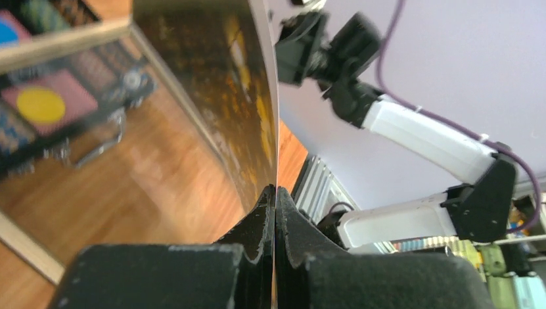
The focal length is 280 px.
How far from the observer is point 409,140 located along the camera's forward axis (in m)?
0.420

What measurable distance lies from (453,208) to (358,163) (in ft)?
1.407

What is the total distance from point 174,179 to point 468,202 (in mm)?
460

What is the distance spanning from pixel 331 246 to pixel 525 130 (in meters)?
0.765

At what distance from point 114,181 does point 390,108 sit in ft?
1.400

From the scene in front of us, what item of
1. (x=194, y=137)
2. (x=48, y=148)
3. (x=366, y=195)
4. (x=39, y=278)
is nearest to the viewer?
(x=39, y=278)

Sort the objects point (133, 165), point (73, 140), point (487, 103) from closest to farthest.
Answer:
point (73, 140) < point (133, 165) < point (487, 103)

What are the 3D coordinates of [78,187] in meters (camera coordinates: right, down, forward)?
(-0.268, 0.045, 0.391)

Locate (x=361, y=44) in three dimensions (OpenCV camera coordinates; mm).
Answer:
(131, -162, 418)

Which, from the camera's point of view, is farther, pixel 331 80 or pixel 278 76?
pixel 331 80

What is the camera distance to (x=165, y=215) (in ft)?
1.523

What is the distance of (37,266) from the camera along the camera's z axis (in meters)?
0.301

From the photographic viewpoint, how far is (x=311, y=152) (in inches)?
33.94

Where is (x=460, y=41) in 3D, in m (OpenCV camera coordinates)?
(0.377, -0.226, 0.560)

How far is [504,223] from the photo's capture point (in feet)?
1.212

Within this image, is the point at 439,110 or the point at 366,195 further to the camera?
the point at 366,195

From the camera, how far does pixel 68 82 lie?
41.0 centimetres

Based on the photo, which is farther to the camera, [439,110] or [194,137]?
[439,110]

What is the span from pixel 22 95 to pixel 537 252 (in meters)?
4.463

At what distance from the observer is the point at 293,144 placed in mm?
801

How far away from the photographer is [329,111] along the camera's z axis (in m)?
0.760

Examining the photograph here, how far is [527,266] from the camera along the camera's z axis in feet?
9.976

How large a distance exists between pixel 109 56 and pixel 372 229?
52.7 cm
